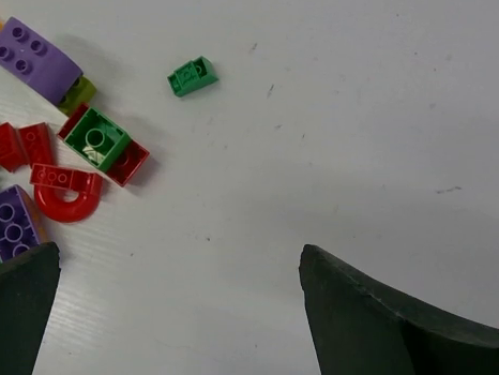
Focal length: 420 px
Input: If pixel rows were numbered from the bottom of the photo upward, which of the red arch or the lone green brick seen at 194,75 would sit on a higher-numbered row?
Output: The lone green brick.
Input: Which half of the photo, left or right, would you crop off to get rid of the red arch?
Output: Left.
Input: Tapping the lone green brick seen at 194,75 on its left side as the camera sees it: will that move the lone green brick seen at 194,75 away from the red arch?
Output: Yes.
